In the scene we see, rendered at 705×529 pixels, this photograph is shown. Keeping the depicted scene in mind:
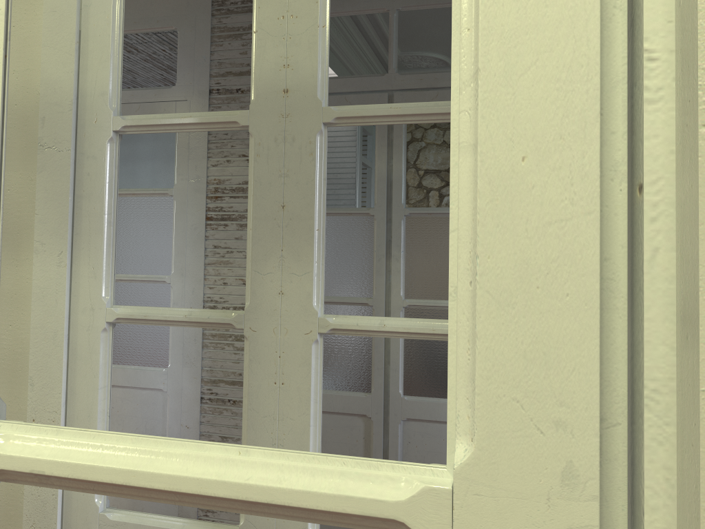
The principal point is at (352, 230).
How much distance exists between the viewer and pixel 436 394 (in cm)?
269

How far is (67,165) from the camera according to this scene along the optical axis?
141cm

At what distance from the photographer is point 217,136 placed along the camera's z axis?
3008mm

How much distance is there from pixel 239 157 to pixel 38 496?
6.13 ft

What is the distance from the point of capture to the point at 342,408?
278 centimetres

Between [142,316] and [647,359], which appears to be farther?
[142,316]

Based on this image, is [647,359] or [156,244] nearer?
[647,359]

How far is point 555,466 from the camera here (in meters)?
0.33

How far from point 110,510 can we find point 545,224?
1382 mm

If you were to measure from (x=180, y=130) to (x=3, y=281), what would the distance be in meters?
0.57

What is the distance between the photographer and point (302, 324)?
1265mm

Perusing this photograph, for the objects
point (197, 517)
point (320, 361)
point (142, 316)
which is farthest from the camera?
point (197, 517)

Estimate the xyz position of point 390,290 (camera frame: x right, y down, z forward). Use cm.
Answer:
(17, 27, 278)

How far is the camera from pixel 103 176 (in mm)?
1400

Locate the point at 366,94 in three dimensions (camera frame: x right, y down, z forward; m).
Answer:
(0.07, -0.63, 2.82)

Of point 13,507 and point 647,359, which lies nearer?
point 647,359

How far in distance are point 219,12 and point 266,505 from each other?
9.86 ft

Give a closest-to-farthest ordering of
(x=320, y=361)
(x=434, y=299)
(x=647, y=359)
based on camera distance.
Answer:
1. (x=647, y=359)
2. (x=320, y=361)
3. (x=434, y=299)

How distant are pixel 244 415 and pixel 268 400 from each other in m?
0.07

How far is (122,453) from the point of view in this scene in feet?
1.32

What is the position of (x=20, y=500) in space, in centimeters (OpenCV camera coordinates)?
(-77, 63, 142)

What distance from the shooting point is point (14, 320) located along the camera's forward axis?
4.73 feet

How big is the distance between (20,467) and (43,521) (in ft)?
3.92
